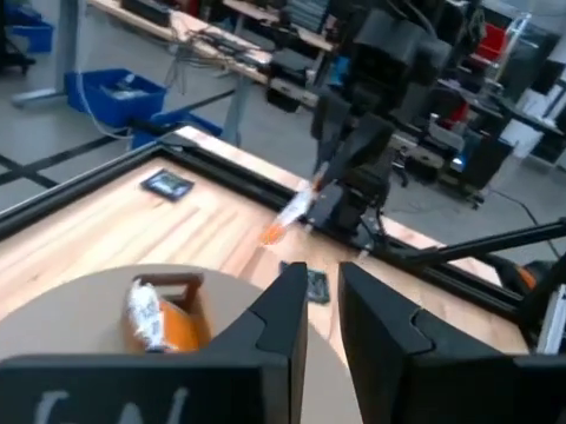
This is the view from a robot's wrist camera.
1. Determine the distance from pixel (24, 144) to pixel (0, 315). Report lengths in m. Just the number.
2.07
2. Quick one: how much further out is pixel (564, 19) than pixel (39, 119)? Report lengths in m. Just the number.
1.71
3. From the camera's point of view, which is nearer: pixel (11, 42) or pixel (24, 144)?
pixel (24, 144)
